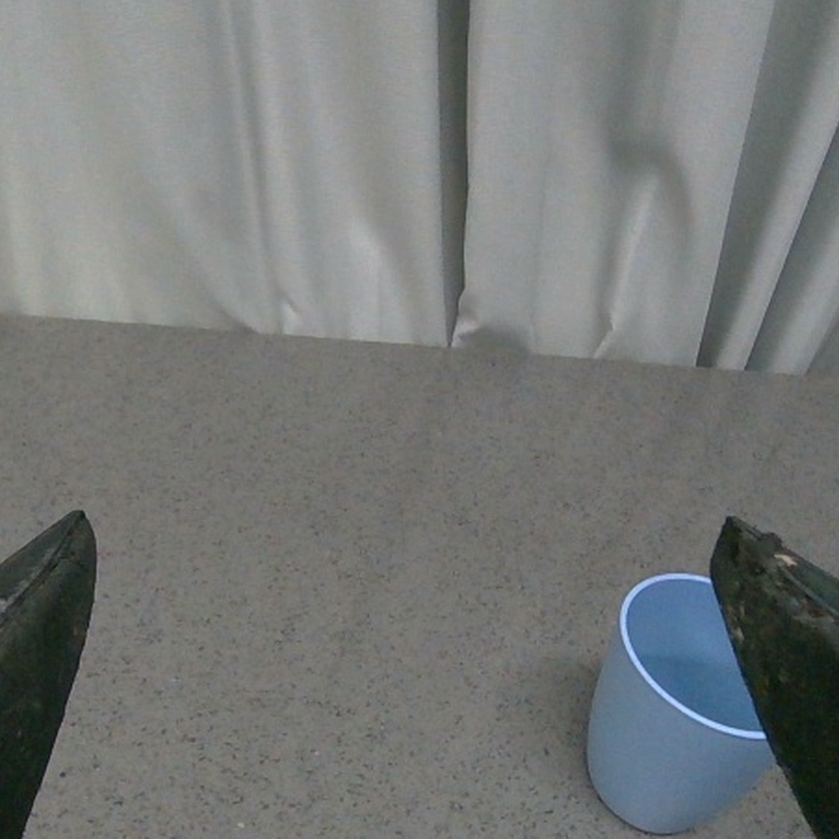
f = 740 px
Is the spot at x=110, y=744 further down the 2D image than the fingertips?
yes
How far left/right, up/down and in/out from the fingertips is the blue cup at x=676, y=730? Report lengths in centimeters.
12.1 to the right, then 17.4 down, then 10.0 forward
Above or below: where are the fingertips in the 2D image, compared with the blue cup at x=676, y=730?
above
